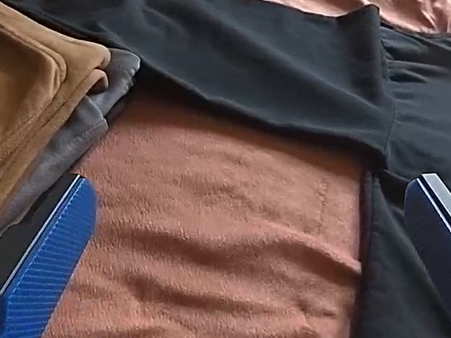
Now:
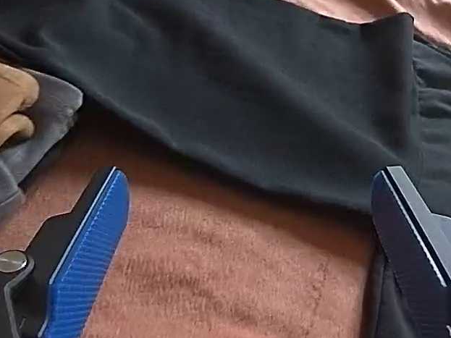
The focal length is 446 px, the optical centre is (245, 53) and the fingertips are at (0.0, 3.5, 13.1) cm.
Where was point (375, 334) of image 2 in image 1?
[371, 224]
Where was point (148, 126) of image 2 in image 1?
[185, 84]
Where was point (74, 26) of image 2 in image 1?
[119, 23]
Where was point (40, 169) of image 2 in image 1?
[109, 117]
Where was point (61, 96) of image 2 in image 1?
[125, 60]
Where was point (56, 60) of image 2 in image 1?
[114, 40]
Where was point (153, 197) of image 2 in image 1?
[193, 134]
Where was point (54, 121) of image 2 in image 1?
[122, 77]
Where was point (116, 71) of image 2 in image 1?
[155, 52]
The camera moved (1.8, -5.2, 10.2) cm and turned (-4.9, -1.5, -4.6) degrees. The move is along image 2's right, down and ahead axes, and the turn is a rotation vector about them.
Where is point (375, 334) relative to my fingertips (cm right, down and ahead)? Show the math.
Same point in image 1: (371, 224)
Lens distortion: too large to triangulate
Depth by eye ≈ 20.8 cm
Right of the camera ≈ 7.3 cm
Down from the camera ≈ 15.9 cm
Offset = (right, down, depth) − fingertips = (7.3, 15.9, 20.8) − (0.0, 3.5, 13.1) = (7.3, 12.4, 7.7) cm
Would the fingertips close on that exact spot? no
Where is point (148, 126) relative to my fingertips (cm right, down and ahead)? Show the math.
Same point in image 1: (185, 84)
Lens distortion: small
Without the rotation = (185, 84) rotated by (4.9, 1.5, 4.6) degrees = (196, 41)
Disparity in y = 41 − 126 = -85 px
Pixels from centre = 41 − 53 = -12 px
Depth = (focal length × move down − pixels from centre × move ahead) / disparity = (446 × (-5.2) − (-12) × 10.2) / (-85) = (-2319.2 − (-122.4)) / (-85) = -2196.8 / (-85) = 25.8 cm
Right of the camera ≈ -5.8 cm
Down from the camera ≈ 4.4 cm
Offset = (right, down, depth) − fingertips = (-5.8, 4.4, 25.8) − (0.0, 3.5, 13.1) = (-5.8, 0.9, 12.7) cm
Would the fingertips close on that exact spot? no
